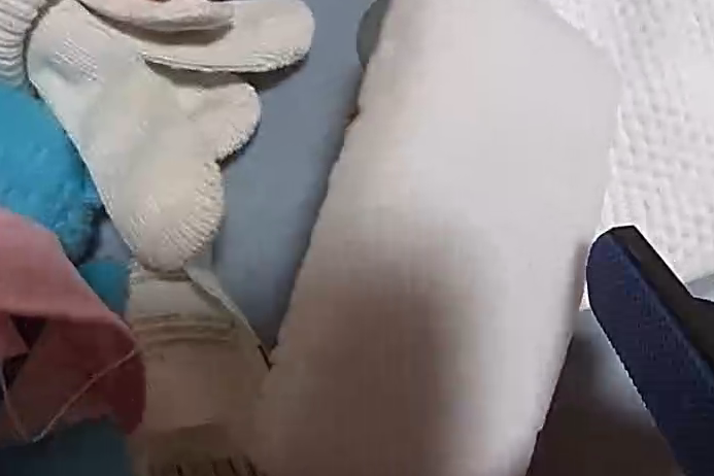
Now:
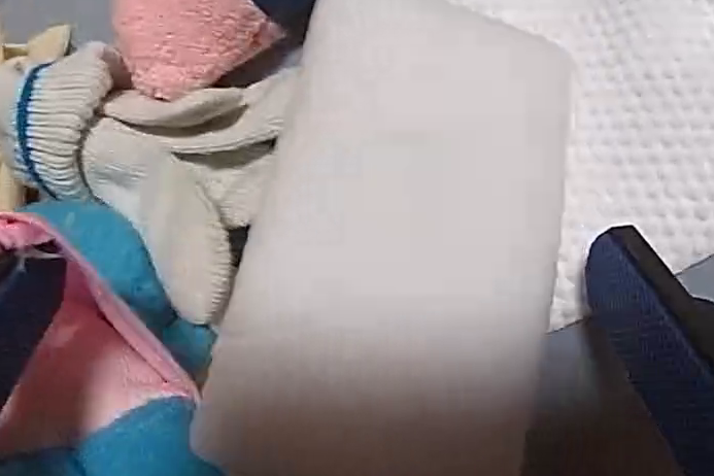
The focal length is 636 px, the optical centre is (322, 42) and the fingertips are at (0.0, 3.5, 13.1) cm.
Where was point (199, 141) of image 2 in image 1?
[171, 52]
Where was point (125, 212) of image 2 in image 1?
[60, 111]
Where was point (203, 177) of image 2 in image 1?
[171, 96]
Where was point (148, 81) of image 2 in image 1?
out of view
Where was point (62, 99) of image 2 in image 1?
out of view
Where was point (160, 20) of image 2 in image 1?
out of view
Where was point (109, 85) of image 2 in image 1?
out of view
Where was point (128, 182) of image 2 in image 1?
[77, 79]
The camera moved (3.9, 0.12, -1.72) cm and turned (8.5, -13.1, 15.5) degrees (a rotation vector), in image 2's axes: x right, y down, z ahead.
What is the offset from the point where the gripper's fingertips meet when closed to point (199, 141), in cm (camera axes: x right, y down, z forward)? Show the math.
Match in image 1: (171, 52)
Lens distortion: small
Without the rotation = (171, 52) rotated by (-8.5, 13.1, -15.5) degrees = (337, 165)
Parallax in x = 337 - 199 = 138 px
Pixels from centre = 337 - 322 = 15 px
Depth = (focal length · move right - pixels from centre · move ahead) / parallax = (636 · 3.9 - 15 · (-1.72)) / 138 = (2480.4 - (-25.8)) / 138 = 2506.2 / 138 = 18.2 cm
Right of the camera = (x - centre x) · depth / focal length = (199 - 322) · 18.2 / 636 = -3.5 cm
Down from the camera = (y - centre y) · depth / focal length = (141 - 42) · 18.2 / 636 = 2.8 cm
From the fingertips = (right, down, depth) - fingertips = (-3.5, 2.8, 18.2) - (0.0, 3.5, 13.1) = (-3.5, -0.7, 5.1) cm
Between the fingers? no
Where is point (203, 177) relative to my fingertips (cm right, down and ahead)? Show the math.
Match in image 1: (171, 96)
Lens distortion: small
Without the rotation = (171, 96) rotated by (-8.5, 13.1, -15.5) degrees = (348, 209)
Parallax in x = 348 - 203 = 145 px
Pixels from centre = 348 - 322 = 26 px
Depth = (focal length · move right - pixels from centre · move ahead) / parallax = (636 · 3.9 - 26 · (-1.72)) / 145 = (2480.4 - (-44.72)) / 145 = 2525.12 / 145 = 17.4 cm
Right of the camera = (x - centre x) · depth / focal length = (203 - 322) · 17.4 / 636 = -3.3 cm
Down from the camera = (y - centre y) · depth / focal length = (177 - 42) · 17.4 / 636 = 3.7 cm
From the fingertips = (right, down, depth) - fingertips = (-3.3, 3.7, 17.4) - (0.0, 3.5, 13.1) = (-3.3, 0.2, 4.3) cm
Between the fingers? no
